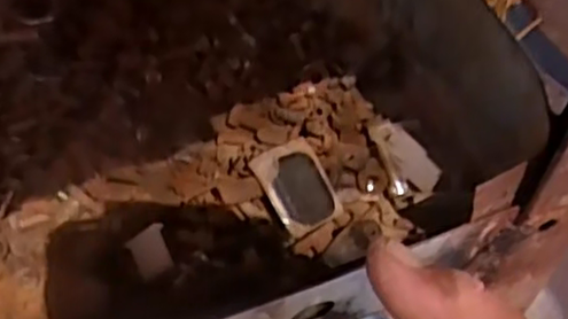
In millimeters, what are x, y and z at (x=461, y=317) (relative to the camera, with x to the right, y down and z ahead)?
(51, 45, 227)

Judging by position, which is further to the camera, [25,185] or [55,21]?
[55,21]

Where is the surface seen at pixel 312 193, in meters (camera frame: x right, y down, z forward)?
(0.013, 0.016, 0.362)

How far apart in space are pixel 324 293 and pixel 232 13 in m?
0.20

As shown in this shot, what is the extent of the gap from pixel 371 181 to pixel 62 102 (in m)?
0.16

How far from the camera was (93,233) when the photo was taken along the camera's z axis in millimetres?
349

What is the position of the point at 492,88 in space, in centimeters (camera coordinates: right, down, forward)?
(9.3, -3.1, 34.9)

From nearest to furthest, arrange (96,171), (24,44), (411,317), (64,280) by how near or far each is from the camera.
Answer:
(411,317)
(64,280)
(96,171)
(24,44)

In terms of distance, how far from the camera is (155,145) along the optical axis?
385mm

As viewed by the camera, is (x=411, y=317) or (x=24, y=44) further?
(x=24, y=44)

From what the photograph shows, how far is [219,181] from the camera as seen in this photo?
14.64 inches

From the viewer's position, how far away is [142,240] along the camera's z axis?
33.7cm

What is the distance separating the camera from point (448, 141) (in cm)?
39.6

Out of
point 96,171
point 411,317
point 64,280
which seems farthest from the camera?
point 96,171

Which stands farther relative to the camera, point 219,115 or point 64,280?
point 219,115

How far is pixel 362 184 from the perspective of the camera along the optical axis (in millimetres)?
372

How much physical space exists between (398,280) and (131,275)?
0.14 meters

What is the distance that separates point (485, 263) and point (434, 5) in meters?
0.13

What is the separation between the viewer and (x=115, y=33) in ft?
1.39

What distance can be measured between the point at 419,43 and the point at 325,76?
5.1 cm

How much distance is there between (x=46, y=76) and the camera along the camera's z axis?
40.3 centimetres

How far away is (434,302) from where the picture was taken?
0.23 metres

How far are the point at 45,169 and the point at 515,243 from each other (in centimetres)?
21.6
